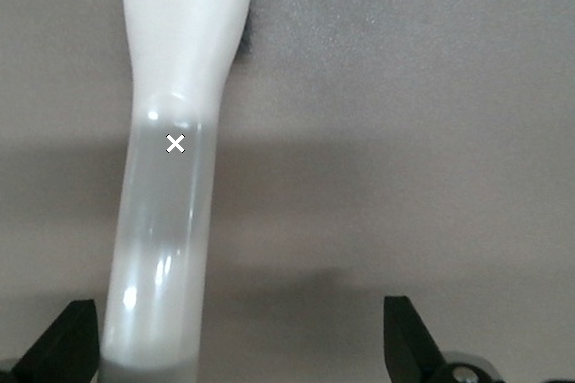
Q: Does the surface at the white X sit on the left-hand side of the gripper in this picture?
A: yes
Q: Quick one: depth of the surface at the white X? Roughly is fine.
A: 129 millimetres
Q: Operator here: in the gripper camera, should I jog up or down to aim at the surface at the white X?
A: up
